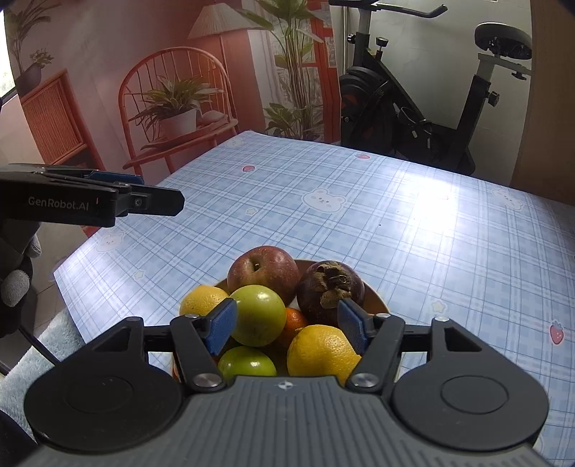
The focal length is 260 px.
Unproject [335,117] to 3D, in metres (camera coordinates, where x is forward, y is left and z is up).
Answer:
(1.143, -0.233, 0.559)

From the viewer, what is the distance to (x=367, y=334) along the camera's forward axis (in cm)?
8.5

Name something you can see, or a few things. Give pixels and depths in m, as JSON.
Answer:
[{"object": "fruit bowl", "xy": [377, 300], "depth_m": 0.222}]

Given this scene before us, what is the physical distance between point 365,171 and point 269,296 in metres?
0.335

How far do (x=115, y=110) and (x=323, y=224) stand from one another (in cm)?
81.3

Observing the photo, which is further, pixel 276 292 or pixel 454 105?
pixel 454 105

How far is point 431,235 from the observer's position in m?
0.307

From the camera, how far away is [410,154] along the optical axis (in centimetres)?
104.2

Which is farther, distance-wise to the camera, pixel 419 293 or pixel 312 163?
pixel 312 163

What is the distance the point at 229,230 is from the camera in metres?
0.372

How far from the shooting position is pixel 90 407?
3.8 cm

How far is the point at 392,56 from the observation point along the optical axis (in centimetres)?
106.7

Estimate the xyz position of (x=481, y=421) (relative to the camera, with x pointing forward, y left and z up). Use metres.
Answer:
(0.034, -0.040, -0.038)

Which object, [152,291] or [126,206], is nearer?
[126,206]

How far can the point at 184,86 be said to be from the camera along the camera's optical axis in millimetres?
775

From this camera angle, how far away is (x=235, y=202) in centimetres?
42.6

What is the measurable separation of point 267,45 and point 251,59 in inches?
3.60

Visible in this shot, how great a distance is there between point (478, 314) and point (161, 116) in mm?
988
